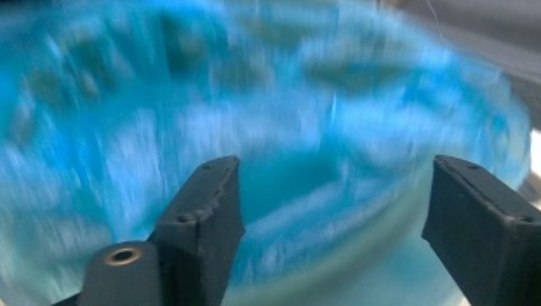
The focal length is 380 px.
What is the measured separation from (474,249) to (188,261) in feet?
0.19

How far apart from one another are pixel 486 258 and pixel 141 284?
2.49 inches

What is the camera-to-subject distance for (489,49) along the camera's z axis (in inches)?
60.34

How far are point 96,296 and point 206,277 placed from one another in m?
0.02

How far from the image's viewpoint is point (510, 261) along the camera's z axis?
6.6 cm

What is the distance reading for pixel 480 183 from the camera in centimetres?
7.9

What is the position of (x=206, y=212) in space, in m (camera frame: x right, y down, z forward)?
(-0.012, 0.011, 0.072)

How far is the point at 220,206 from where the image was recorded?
0.259 ft

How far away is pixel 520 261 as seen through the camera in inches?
2.58

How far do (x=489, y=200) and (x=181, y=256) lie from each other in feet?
0.20

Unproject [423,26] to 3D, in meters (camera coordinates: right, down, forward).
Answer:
(0.704, -0.580, 1.686)

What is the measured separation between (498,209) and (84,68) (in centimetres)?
21.1

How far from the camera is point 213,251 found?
7.6cm

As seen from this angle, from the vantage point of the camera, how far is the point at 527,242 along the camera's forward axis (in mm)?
64

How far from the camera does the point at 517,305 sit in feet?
0.22

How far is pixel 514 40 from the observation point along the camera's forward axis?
1559 mm

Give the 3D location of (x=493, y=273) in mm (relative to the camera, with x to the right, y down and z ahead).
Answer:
(43, 23, 69)
